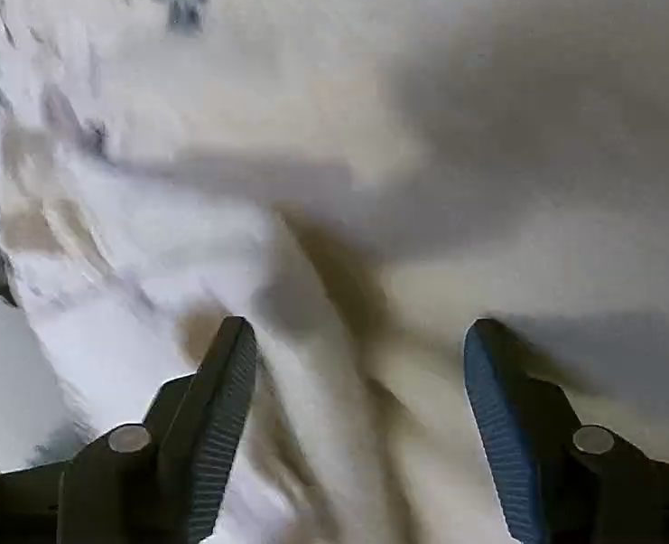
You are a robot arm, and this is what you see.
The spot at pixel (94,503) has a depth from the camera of 68 mm.
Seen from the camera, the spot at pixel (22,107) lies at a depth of 374 mm.
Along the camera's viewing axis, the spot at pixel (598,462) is 73 mm out.
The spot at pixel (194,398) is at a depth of 96 mm.
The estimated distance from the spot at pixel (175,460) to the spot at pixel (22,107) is 396 mm.
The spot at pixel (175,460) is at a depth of 81 mm.
